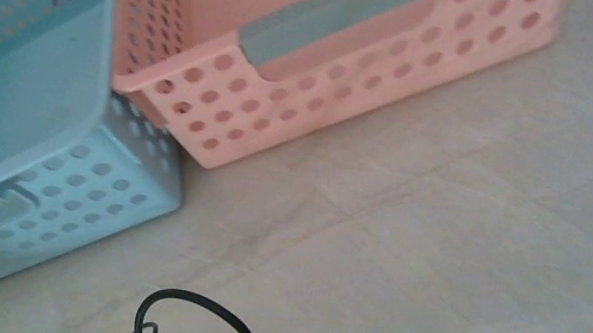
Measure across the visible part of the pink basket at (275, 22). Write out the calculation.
Real size ≈ 21.1 cm
Edge pixels: (116, 35), (555, 35)
Size in pixels = 555 - 116 = 439 px
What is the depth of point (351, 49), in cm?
20.7
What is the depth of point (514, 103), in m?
0.217
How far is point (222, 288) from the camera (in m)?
0.227
